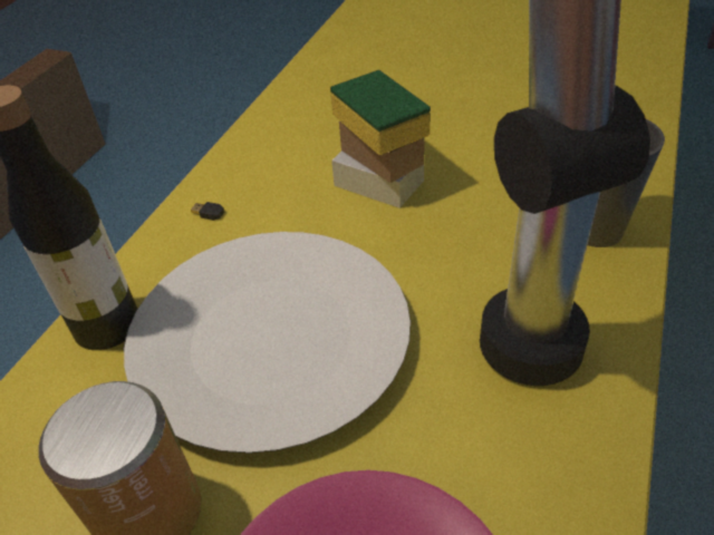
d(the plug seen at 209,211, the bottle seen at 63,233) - 9 inches
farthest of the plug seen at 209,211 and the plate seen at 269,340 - The plug
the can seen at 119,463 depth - 15 inches
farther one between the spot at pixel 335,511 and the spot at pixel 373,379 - The spot at pixel 373,379
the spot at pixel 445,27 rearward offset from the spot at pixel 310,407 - 19 inches
